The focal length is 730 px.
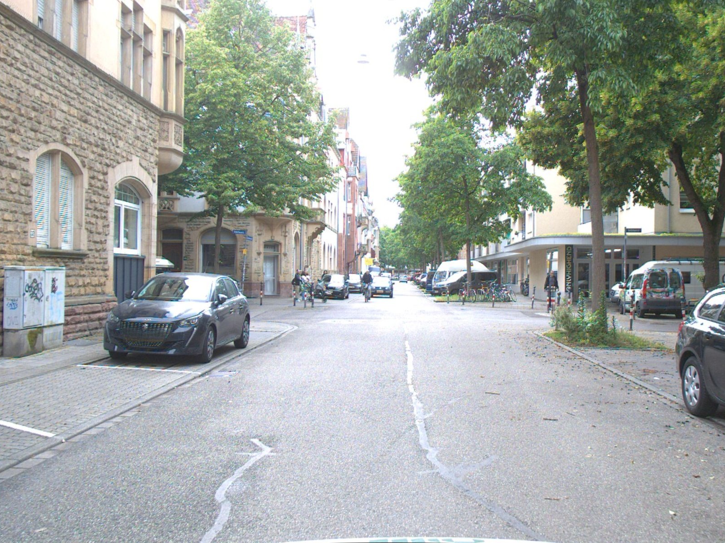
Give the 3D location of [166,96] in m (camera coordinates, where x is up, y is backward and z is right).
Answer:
(4.52, -19.92, -5.29)

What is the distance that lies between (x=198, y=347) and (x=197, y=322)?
0.54 metres

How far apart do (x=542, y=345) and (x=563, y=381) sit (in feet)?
17.6

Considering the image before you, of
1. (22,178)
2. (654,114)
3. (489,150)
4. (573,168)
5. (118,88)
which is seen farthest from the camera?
(489,150)

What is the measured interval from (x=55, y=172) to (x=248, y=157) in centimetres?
1700

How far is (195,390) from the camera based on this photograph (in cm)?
977

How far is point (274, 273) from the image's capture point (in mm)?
42831

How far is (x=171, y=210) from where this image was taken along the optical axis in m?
42.1

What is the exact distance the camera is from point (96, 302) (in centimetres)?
1563

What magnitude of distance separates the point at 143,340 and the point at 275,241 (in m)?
30.8

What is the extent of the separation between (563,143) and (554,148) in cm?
75

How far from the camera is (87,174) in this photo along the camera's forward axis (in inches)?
601

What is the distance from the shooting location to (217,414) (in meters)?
8.02

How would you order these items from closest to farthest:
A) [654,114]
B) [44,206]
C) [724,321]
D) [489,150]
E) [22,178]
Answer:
[724,321]
[22,178]
[44,206]
[654,114]
[489,150]

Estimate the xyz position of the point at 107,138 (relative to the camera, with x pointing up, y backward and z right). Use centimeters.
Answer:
(277, -1617, -557)

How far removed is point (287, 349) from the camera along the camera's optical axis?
15043 millimetres

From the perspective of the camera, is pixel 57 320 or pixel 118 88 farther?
pixel 118 88

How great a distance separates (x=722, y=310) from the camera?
7971 millimetres

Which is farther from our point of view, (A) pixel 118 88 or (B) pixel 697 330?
(A) pixel 118 88

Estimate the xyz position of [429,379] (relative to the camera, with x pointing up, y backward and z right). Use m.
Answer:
(-1.48, -10.42, 0.96)

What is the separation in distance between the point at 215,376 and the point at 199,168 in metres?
20.2

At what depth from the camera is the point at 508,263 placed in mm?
68128

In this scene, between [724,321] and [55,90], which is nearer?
[724,321]
